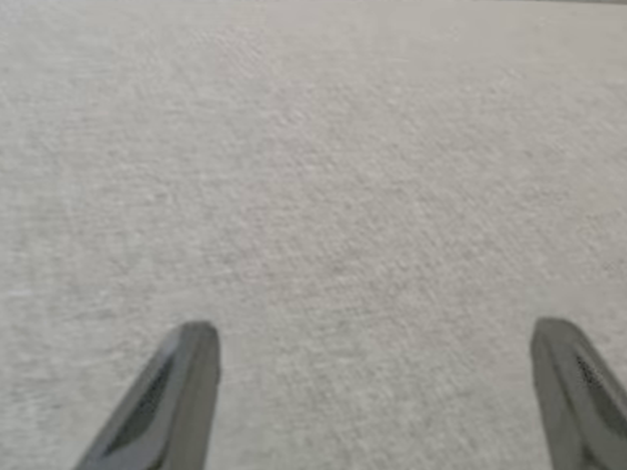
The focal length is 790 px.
**Question:** Is the spot at (280, 323) or the spot at (487, 99) the nearer one?
**Answer:** Between the spot at (280, 323) and the spot at (487, 99), the one more in the foreground is the spot at (280, 323).

**Question:** So how far away from us is the spot at (79, 23) in this picture?
**Answer:** The spot at (79, 23) appears at a camera distance of 275 mm.

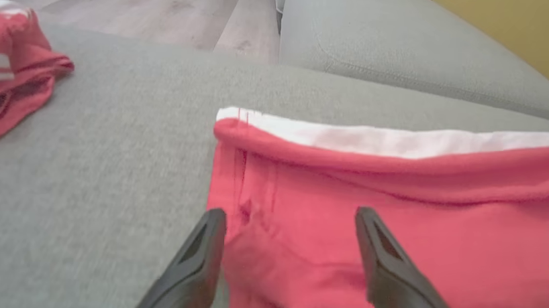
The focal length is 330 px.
**Question:** Is the spot at (108, 141) or the spot at (101, 218) the nearer one?
**Answer:** Between the spot at (108, 141) and the spot at (101, 218), the one more in the foreground is the spot at (101, 218).

**Question:** So how far away from us is the spot at (482, 65) in this picture?
**Answer:** The spot at (482, 65) appears at a camera distance of 601 mm.

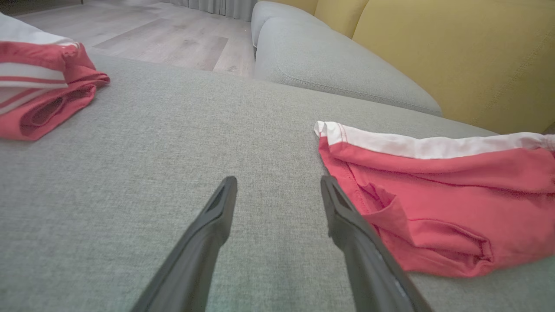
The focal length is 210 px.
**Question:** Is the yellow backrest at pixel (455, 56) or the spot at (425, 39) the nearer one?
**Answer:** Between the yellow backrest at pixel (455, 56) and the spot at (425, 39), the one more in the foreground is the yellow backrest at pixel (455, 56).

**Question:** So how far away from us is the spot at (142, 230) in this picture?
**Answer:** The spot at (142, 230) appears at a camera distance of 120 mm.

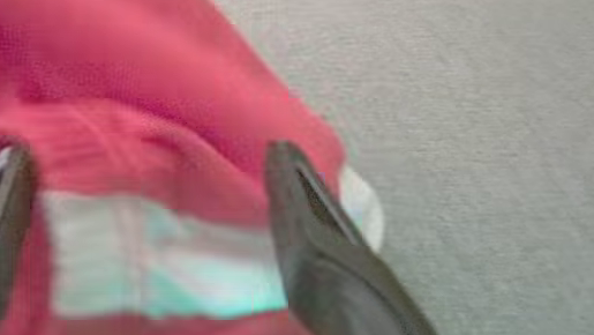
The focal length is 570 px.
**Question:** Is the spot at (451, 41) or the spot at (563, 159) the nearer one?
**Answer:** Between the spot at (451, 41) and the spot at (563, 159), the one more in the foreground is the spot at (563, 159).

**Question:** So how far away from us is the spot at (572, 124) in this picture?
**Answer:** The spot at (572, 124) appears at a camera distance of 247 mm.

